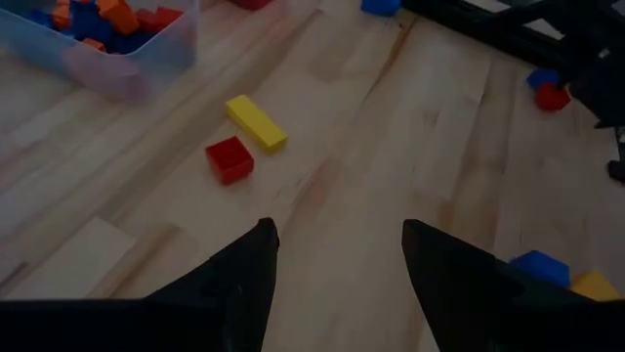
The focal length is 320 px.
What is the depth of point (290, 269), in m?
0.259
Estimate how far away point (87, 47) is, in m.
0.264
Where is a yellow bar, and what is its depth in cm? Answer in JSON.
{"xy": [256, 123], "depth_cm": 32.0}
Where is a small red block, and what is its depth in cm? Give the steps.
Pixel: (229, 159)
Edge pixels: (222, 141), (239, 180)
Apparent span = √((239 − 222)² + (180 − 141)²) = 43 px
Physical span ≈ 3.8 cm
Depth = focal length × physical span ÷ apparent span = 320 × 3.8 ÷ 43 = 28.3 cm
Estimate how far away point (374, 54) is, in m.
0.451
